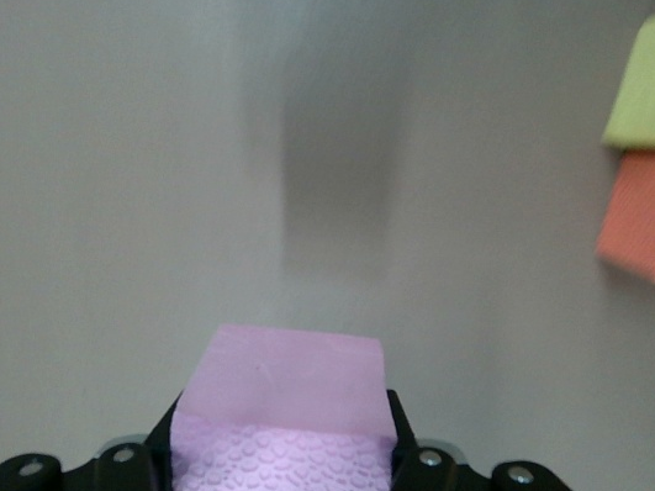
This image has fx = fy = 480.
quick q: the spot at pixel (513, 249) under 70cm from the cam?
Yes.
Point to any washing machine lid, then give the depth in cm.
No washing machine lid in view.
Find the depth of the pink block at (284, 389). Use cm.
13.5
